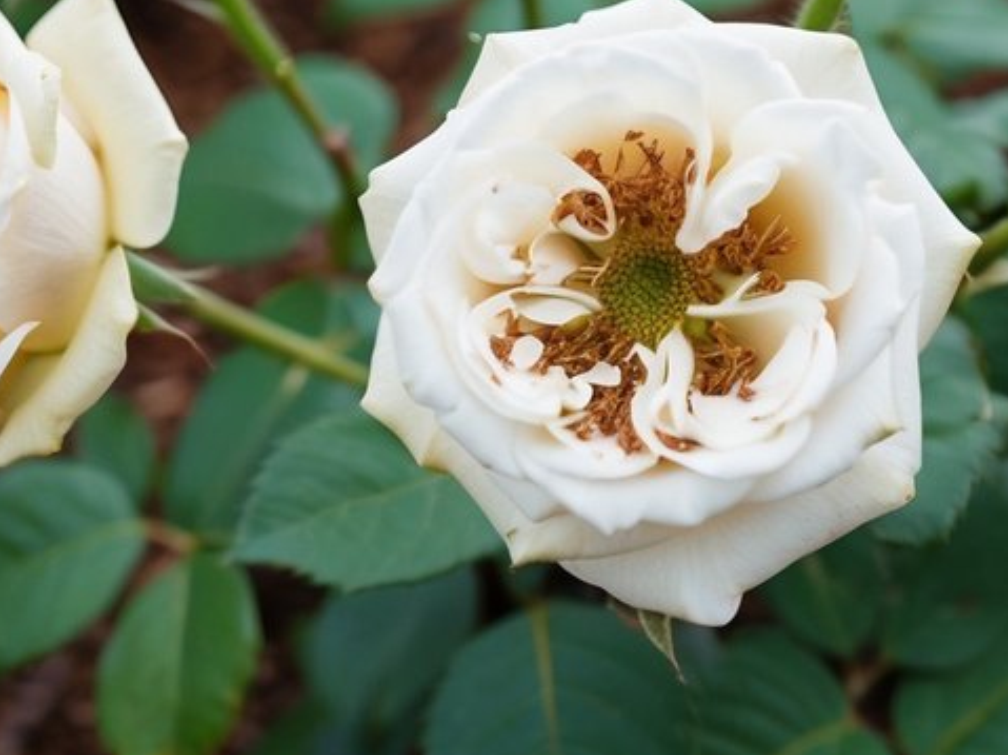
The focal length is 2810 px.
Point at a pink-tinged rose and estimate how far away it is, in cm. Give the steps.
Location: (663, 301)
Endpoints: (588, 15), (731, 617)
Size in the image = sqrt((731 - 588)^2 + (617 - 15)^2) = 619 px
Physical size: about 7.5 cm
Distance from the camera = focal length * physical size / size in the image = 2810 * 7.5 / 619 = 34.0 cm
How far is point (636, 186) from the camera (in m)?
0.36
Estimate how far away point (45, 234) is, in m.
0.36
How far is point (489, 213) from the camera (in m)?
0.34
